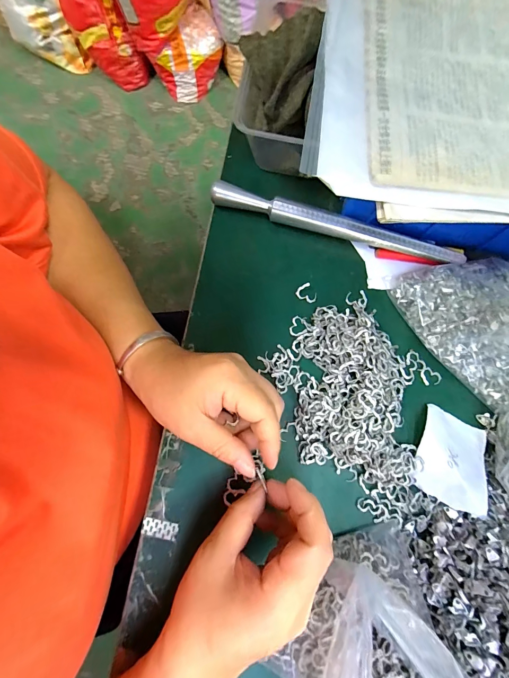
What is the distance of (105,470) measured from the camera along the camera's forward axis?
0.196m

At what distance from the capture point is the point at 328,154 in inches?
8.01

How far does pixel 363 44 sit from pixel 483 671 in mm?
436

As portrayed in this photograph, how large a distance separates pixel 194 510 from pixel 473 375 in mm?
259

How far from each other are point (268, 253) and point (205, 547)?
24.0 cm

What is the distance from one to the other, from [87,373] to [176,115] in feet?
4.598

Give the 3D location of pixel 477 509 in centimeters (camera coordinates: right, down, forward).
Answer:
(16.3, 12.5, 22.4)

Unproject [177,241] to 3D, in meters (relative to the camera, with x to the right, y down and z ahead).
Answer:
(-0.273, -0.345, 1.081)

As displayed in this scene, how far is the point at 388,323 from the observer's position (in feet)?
0.934

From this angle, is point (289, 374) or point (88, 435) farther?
point (289, 374)

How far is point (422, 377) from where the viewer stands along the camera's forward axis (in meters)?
0.274

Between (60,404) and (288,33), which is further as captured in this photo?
(288,33)

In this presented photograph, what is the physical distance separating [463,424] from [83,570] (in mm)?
299

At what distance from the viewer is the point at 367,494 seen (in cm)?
25.2

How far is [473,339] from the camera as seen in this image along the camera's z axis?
0.258m

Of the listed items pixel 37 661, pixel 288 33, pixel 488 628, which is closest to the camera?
pixel 37 661

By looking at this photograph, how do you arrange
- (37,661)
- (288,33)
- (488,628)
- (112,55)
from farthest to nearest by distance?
(112,55) → (288,33) → (488,628) → (37,661)

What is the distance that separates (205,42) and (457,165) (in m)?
1.384

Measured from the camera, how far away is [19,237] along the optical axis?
18.4 centimetres

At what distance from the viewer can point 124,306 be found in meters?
0.238

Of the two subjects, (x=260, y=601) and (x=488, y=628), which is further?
(x=488, y=628)

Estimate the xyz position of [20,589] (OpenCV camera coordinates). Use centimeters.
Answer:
(-11.2, 12.0, 14.7)

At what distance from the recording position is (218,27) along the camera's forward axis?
109.8cm
